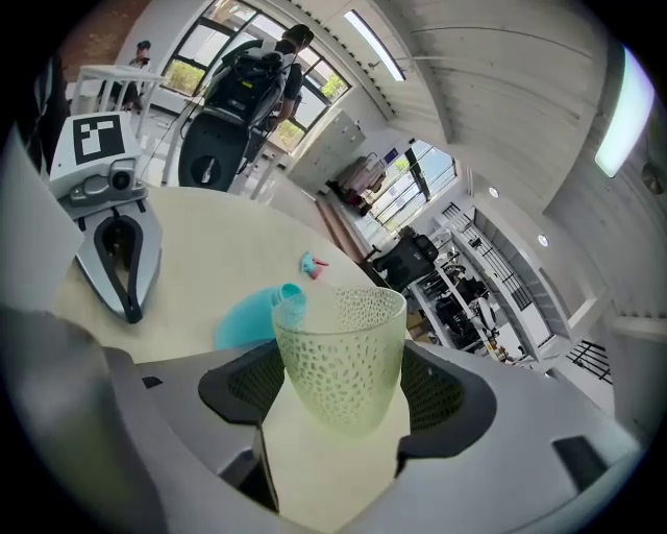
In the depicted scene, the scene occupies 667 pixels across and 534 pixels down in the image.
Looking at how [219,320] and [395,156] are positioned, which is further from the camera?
[395,156]

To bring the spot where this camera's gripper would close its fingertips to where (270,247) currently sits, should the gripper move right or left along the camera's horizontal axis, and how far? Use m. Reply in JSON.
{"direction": "left", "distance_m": 0.151}

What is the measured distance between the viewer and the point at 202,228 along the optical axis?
226mm

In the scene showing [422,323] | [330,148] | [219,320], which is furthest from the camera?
[330,148]

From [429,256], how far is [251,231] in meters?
1.75

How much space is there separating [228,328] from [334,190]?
454.9 cm

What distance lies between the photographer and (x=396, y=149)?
12.762 feet

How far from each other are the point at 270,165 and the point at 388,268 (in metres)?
1.66

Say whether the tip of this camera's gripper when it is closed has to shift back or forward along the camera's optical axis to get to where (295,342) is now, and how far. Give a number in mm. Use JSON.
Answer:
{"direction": "back", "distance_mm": 37}

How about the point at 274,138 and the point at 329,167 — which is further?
the point at 329,167

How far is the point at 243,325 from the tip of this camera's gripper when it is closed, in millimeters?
82

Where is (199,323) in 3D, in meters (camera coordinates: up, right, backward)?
(-0.074, -0.175, -0.148)

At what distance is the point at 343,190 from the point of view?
407.3 centimetres

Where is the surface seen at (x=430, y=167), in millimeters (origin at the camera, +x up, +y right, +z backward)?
(3576, 3339, -4810)

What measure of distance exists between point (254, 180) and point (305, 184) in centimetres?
142.7

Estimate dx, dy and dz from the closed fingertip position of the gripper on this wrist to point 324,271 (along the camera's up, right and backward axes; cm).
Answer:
(3.1, -3.8, -32.5)

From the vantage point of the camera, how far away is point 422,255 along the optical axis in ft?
5.33

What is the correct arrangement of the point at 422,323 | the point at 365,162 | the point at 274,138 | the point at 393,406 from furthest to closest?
the point at 365,162 > the point at 422,323 > the point at 274,138 > the point at 393,406

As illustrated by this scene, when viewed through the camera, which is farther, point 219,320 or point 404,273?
point 404,273

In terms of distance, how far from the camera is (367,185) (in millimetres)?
4310

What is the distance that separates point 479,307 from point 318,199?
138.63 inches

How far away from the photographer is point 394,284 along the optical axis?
5.522 ft

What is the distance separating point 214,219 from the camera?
10.17 inches

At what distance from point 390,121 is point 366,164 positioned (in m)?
1.31

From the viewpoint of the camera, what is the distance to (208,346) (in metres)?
0.14

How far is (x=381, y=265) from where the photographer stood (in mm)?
1781

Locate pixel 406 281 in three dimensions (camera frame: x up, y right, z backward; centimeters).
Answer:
(-18.9, 72.1, -163.0)
